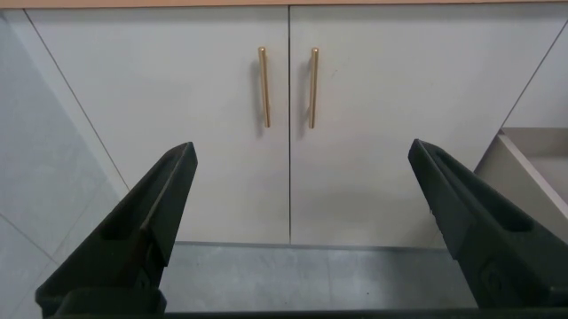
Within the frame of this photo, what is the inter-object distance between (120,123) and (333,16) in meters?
0.431

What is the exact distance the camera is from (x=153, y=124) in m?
0.552

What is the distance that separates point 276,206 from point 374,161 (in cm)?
26.0

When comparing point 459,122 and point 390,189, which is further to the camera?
point 390,189

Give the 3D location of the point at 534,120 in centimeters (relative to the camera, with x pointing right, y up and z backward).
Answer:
(47.4, 7.8, -53.2)

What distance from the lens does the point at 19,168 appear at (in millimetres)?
459

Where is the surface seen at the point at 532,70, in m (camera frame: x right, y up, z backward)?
(0.408, 0.150, -0.462)

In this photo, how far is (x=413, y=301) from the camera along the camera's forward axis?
0.819m

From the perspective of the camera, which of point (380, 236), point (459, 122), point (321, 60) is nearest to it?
point (321, 60)

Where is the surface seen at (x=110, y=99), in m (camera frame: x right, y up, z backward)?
(-0.307, 0.113, -0.515)

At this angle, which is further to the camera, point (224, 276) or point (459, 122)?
point (224, 276)

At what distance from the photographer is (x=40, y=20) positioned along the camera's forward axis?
0.427 metres

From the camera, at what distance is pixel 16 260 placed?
0.460 m

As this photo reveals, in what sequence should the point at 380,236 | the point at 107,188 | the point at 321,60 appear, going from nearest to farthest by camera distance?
the point at 321,60 → the point at 107,188 → the point at 380,236

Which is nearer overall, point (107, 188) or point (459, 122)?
point (459, 122)

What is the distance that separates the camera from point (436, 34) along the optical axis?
42.2 centimetres

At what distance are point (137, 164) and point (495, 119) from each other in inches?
28.54

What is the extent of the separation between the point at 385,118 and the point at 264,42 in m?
0.258

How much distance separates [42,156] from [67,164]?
2.18 inches

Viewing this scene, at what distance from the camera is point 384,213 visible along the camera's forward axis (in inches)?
29.02

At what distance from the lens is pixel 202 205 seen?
0.723m

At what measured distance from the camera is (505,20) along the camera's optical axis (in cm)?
40.6

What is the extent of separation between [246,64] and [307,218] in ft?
1.448
